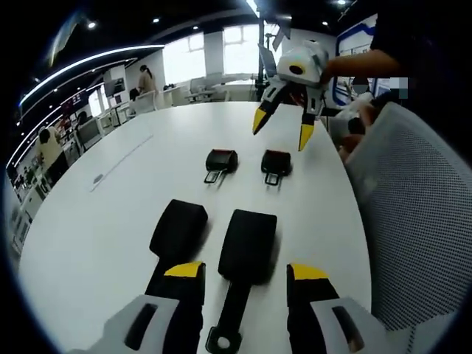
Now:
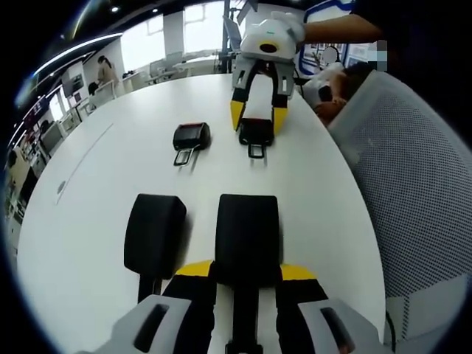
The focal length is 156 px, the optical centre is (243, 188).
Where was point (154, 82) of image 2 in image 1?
[194, 99]
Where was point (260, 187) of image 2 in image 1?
[271, 210]
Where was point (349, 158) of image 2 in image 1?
[359, 190]
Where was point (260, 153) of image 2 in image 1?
[275, 181]
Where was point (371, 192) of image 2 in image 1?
[375, 224]
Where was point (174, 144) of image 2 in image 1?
[206, 165]
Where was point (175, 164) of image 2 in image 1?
[205, 181]
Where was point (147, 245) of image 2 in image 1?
[170, 238]
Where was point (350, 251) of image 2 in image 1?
[341, 274]
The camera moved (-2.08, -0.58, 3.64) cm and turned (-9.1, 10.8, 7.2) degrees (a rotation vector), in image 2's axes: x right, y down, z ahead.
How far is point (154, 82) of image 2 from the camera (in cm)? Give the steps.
Same point in image 1: (194, 99)
Lens distortion: too large to triangulate
Estimated depth ≈ 257.8 cm
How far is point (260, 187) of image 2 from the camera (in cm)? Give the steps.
Same point in image 1: (271, 210)
Lens distortion: small
Corrected for the turn = (271, 210) rotated by (9.1, -10.8, -7.2) degrees = (242, 183)
Disparity in x = 242 − 260 = -18 px
Pixels from centre = 242 − 243 = -1 px
Depth = (focal length × move right − pixels from centre × move ahead) / disparity = (156 × (-2.08) − (-1) × 3.64) / (-18) = (-324.48 − (-3.64)) / (-18) = -320.84 / (-18) = 17.8 cm
